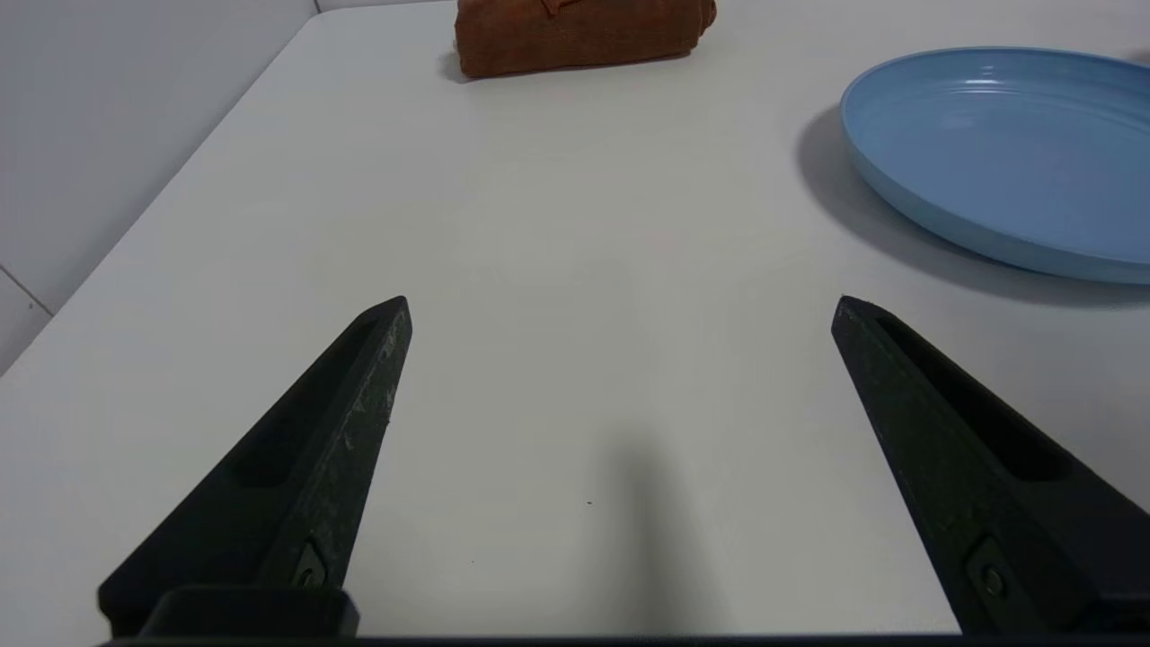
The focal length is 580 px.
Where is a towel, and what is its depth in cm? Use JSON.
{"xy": [517, 34], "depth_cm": 39.1}
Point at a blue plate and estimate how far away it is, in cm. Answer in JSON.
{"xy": [1000, 131], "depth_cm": 31.6}
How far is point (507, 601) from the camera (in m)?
0.165
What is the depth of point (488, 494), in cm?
18.9
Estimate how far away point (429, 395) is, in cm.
22.0
